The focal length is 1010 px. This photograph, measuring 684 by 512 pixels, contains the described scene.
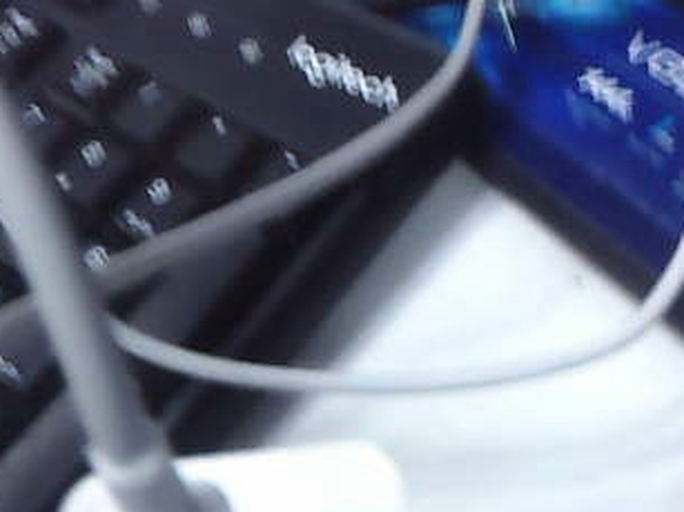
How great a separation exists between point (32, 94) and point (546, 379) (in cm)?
12.7

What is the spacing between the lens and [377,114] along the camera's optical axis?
215 millimetres

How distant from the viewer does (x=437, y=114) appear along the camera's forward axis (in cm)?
22.1

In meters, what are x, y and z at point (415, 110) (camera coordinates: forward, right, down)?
(0.213, 0.015, -0.030)

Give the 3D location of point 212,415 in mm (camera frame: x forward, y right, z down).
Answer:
(195, -25, 31)

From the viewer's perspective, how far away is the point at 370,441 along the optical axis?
20.1cm

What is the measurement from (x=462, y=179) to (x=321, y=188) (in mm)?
46

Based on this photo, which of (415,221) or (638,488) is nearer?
(638,488)

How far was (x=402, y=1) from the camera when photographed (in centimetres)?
24.0

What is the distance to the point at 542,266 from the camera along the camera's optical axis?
221 millimetres

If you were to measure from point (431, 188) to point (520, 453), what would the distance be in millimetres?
64

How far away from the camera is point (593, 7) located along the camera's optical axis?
0.816ft

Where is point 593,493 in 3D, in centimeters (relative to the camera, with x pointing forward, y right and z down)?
(19.0, 4.7, 4.5)

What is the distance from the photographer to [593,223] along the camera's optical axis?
21.7 centimetres

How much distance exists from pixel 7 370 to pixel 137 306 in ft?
0.09

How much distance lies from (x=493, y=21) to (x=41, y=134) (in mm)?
110

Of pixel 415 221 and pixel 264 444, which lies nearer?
pixel 264 444

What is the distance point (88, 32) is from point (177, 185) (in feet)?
0.17

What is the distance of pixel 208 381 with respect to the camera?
0.19 metres

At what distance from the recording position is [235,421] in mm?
201

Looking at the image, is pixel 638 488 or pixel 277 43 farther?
pixel 277 43
